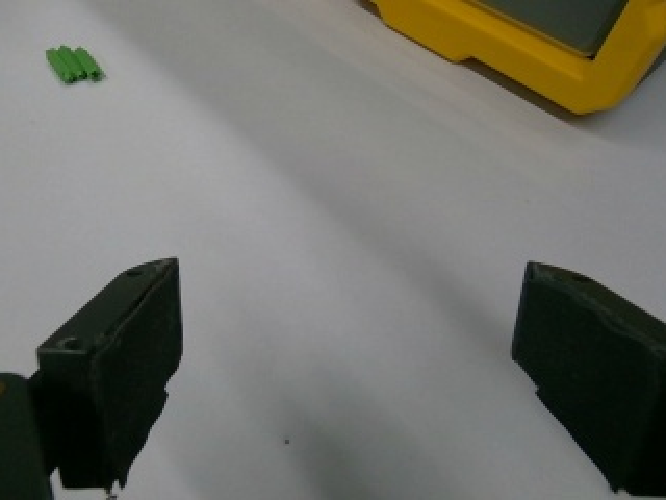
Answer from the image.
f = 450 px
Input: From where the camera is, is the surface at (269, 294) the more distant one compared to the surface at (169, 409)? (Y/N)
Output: Y.
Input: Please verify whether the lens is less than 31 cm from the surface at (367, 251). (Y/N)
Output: Y.
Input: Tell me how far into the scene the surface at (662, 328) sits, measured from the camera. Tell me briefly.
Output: 7.5 cm, roughly.
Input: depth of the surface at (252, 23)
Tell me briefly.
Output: Roughly 25.3 cm.
